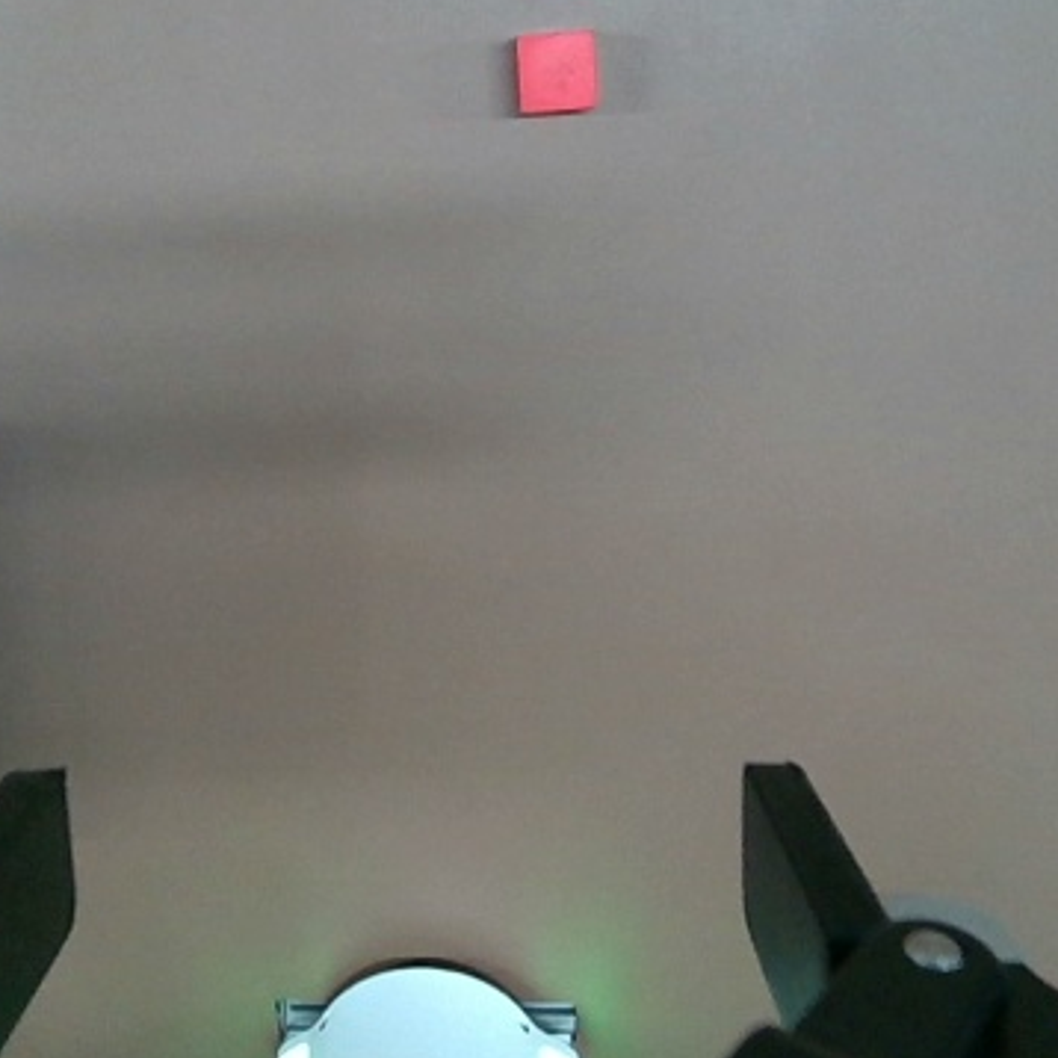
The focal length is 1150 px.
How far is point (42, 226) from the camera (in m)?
0.580
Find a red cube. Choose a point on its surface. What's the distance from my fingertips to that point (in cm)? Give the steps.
Where the fingertips would meet: pixel (407, 787), depth ≈ 16.4 cm
Red cube: pixel (557, 72), depth ≈ 52.1 cm
Ahead = object depth - fingertip depth = 52.1 - 16.4 = 35.7 cm
Right of the fingertips ≈ 4.4 cm
Down from the fingertips ≈ -19.6 cm
Distance = √(ahead² + right² + down²) = √(35.7² + 4.4² + (-19.6)²) = 41.0 cm
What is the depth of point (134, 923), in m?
0.703
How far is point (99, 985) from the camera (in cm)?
71.7
